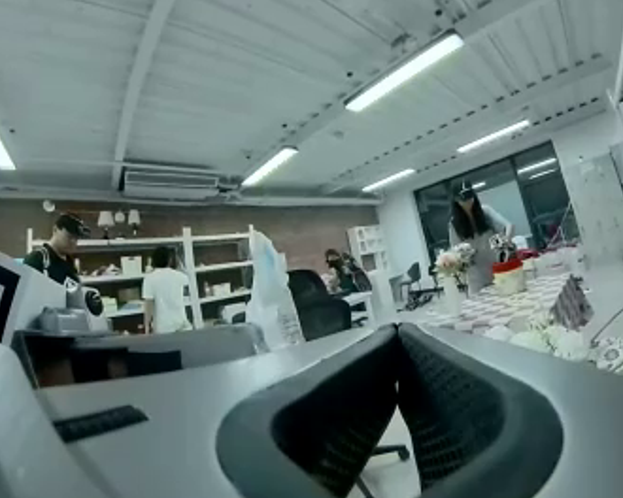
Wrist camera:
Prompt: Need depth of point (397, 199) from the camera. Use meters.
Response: Approximately 4.73 m

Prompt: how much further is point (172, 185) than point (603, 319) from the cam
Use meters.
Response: Approximately 2.20 m

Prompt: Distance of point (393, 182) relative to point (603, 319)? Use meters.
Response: Approximately 3.76 m

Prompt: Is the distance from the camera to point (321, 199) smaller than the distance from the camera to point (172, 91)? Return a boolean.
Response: False

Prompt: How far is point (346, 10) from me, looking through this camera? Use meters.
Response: Approximately 1.63 m

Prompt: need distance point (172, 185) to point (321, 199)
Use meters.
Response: Approximately 2.46 m

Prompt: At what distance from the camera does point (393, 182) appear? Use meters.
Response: Approximately 4.73 m

